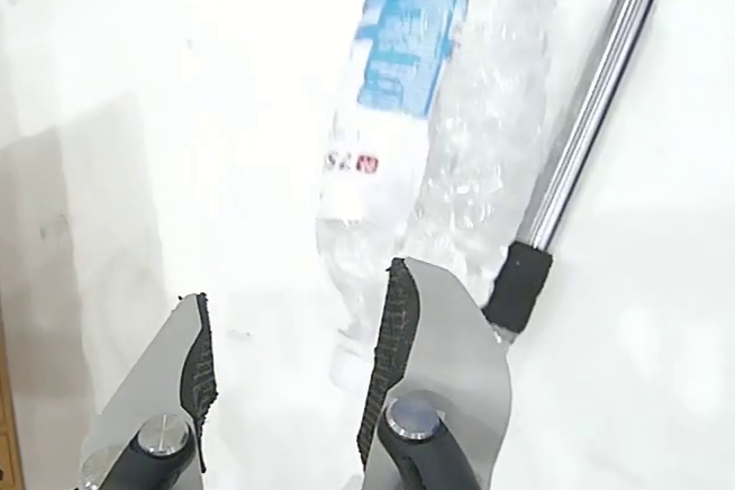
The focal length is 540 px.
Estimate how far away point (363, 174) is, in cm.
19.6
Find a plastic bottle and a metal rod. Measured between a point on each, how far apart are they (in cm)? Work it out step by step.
Plastic bottle: pixel (433, 154), depth ≈ 19.4 cm
Metal rod: pixel (633, 6), depth ≈ 19.9 cm
Difference in the image plane ≈ 10.2 cm
Depth difference = 19.9 - 19.4 = 0.5 cm
Total distance = sqrt(difference in the image plane^2 + depth difference^2) = sqrt(10.2^2 + 0.5^2) = 10.2 cm
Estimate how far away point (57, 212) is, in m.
0.34
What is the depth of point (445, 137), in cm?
19.3
